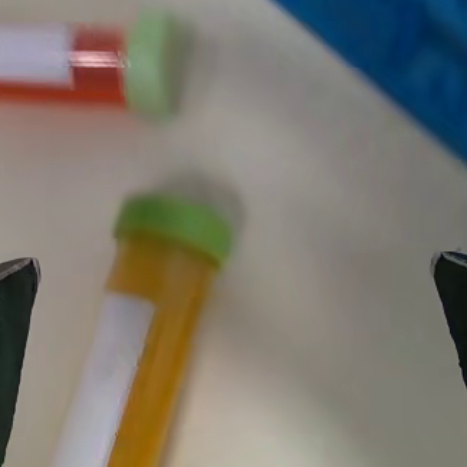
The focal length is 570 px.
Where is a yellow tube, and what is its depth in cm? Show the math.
Pixel: (174, 242)
Endpoints: (80, 380), (173, 408)
Apparent size = sqrt((173 - 80)^2 + (408 - 380)^2) = 97 px
Real size ≈ 2.5 cm
Depth = focal length * real size / apparent size = 570 * 2.5 / 97 = 14.7 cm
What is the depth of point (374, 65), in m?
0.20
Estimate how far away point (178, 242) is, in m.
0.16
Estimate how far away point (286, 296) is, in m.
0.17
